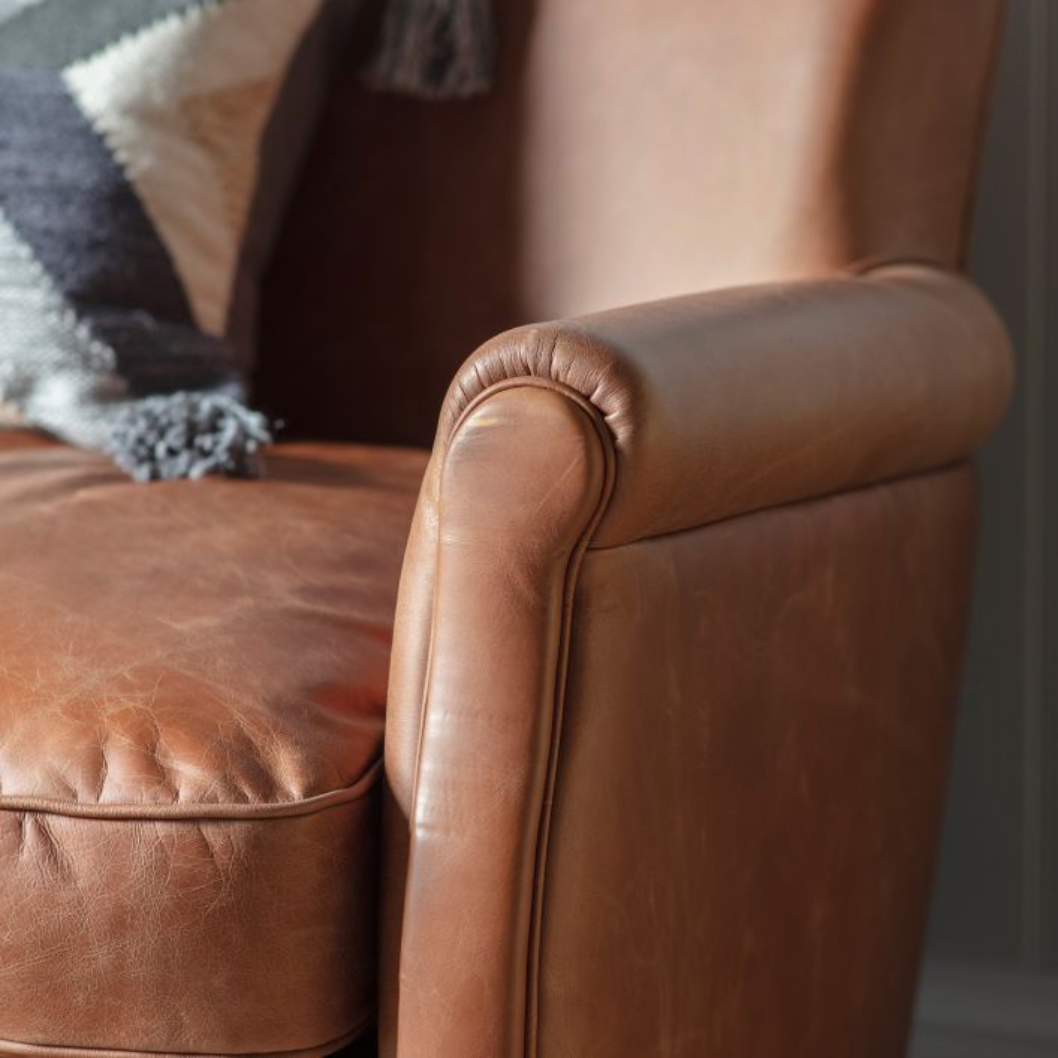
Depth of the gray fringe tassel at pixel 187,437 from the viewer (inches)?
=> About 49.5 in
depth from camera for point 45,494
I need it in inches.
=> About 46.6 in
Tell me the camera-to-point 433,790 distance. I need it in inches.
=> About 38.2 in
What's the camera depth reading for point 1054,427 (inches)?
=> About 58.4 in
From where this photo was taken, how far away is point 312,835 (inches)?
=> About 38.2 in
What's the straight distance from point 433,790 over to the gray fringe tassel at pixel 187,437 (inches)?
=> About 13.9 in
